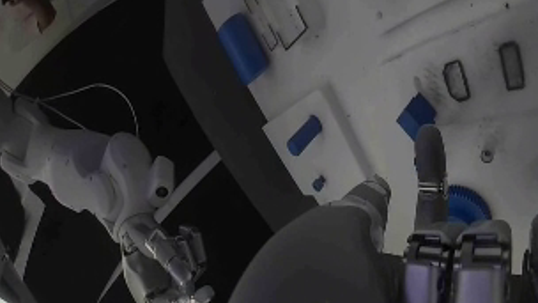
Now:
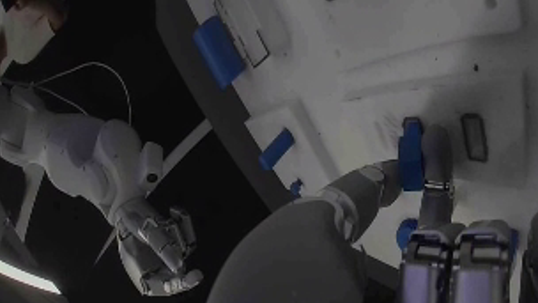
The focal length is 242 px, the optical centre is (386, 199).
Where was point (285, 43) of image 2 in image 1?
[320, 23]
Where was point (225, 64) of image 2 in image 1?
[250, 59]
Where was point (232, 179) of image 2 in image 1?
[235, 219]
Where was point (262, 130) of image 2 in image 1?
[286, 123]
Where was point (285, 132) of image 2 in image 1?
[312, 119]
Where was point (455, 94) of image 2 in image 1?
[493, 28]
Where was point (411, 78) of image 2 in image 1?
[449, 28]
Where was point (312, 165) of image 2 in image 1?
[339, 153]
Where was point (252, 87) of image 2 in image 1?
[273, 86]
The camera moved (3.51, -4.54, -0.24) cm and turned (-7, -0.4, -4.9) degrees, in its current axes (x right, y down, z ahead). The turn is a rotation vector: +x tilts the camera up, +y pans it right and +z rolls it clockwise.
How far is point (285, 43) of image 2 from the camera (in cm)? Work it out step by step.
In image 1: (320, 23)
Lens distortion: too large to triangulate
Depth by eye ~ 16.2 cm
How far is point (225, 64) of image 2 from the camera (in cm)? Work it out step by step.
In image 1: (250, 59)
Lens distortion: too large to triangulate
Depth by eye ~ 20.2 cm
